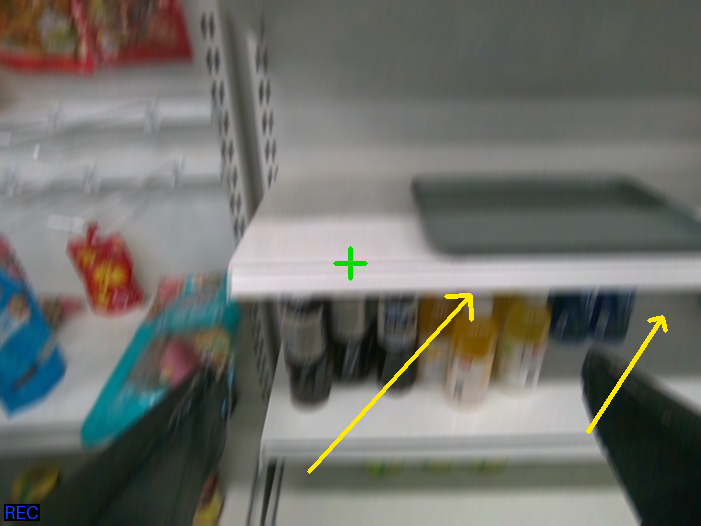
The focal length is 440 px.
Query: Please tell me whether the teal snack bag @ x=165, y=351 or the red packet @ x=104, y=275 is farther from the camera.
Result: Out of the teal snack bag @ x=165, y=351 and the red packet @ x=104, y=275, the one further from the camera is the red packet.
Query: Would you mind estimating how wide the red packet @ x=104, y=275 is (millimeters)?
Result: The physical width of the red packet @ x=104, y=275 comes out to 94 millimeters.
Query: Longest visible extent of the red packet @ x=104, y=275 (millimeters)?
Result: Along its longest axis, the red packet @ x=104, y=275 measures 171 millimeters.
